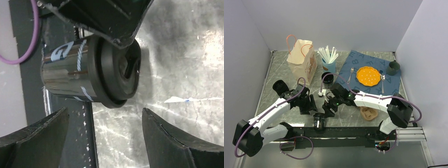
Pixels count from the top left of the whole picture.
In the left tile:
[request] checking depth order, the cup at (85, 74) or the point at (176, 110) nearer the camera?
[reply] cup at (85, 74)
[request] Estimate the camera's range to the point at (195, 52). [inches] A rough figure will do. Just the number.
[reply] 8
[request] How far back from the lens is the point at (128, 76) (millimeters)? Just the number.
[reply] 181
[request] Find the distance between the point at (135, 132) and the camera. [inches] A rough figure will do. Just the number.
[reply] 9
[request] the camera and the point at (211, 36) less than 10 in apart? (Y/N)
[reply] Y
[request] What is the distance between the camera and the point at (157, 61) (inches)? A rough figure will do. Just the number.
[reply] 9
